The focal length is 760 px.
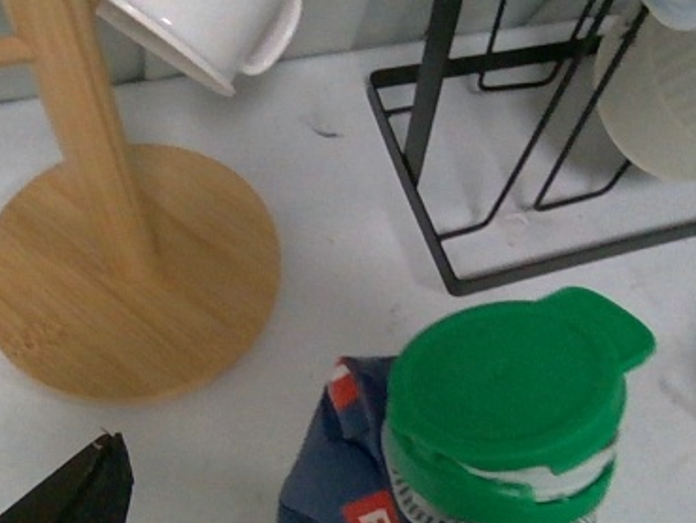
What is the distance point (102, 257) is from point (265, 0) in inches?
5.45

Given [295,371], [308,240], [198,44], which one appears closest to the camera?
[198,44]

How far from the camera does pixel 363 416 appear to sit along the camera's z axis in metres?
0.144

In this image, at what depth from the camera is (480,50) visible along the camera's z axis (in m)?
0.409

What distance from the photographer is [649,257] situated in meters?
0.364

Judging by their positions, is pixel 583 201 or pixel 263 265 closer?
pixel 263 265

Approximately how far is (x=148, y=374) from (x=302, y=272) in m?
0.084

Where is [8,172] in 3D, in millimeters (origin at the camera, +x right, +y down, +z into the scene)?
(-160, -42, 357)

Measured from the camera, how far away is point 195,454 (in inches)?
11.73

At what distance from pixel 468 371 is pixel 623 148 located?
0.237 m

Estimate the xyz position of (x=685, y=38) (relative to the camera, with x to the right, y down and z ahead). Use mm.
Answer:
(113, -74, 251)

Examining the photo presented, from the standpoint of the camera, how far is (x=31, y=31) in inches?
7.91

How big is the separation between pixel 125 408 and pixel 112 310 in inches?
1.60

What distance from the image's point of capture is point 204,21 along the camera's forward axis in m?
0.223

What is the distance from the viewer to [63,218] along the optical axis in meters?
0.331

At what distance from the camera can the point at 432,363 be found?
0.102 meters

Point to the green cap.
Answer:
(508, 395)

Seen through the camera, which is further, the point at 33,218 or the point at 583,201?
the point at 583,201
